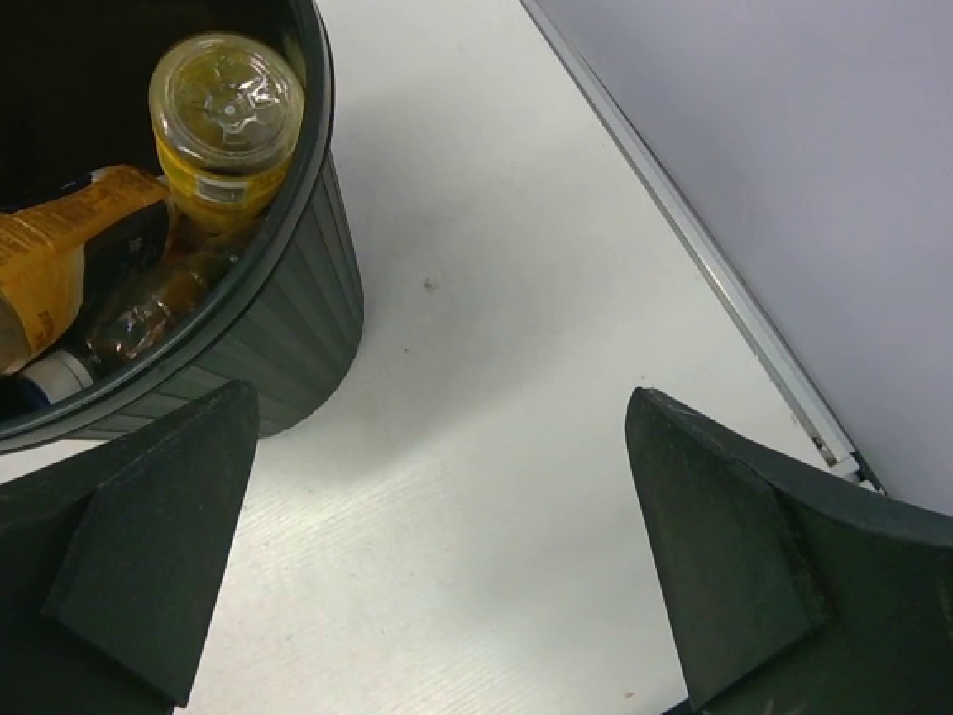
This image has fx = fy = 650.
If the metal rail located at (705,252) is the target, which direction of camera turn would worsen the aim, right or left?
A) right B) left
B
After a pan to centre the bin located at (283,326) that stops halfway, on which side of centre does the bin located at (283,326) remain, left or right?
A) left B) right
A
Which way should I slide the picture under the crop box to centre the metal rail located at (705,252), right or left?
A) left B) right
A
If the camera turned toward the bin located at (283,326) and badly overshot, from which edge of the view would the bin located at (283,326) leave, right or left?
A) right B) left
A
